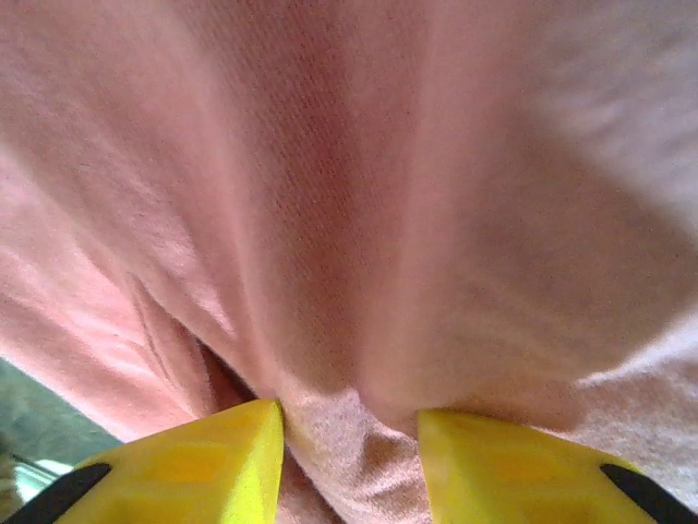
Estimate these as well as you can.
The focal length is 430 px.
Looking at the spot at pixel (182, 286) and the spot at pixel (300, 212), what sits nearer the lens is the spot at pixel (300, 212).
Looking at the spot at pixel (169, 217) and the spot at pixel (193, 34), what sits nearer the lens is the spot at pixel (193, 34).
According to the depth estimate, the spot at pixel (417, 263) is 72 mm from the camera.
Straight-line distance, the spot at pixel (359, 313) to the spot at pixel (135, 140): 53 mm.
